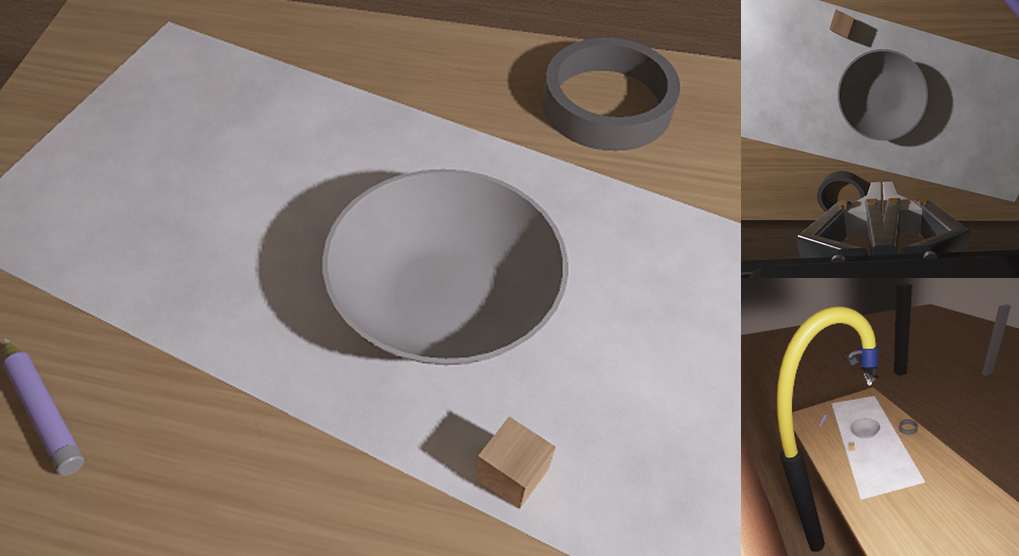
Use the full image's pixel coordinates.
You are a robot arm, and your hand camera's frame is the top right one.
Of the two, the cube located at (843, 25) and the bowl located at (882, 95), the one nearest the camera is the cube.
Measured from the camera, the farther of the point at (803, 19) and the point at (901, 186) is the point at (901, 186).
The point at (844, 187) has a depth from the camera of 16.8 inches.
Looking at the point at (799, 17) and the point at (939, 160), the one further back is the point at (939, 160).
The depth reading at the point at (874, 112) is 14.6 inches.
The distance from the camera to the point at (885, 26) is 13.1 inches.
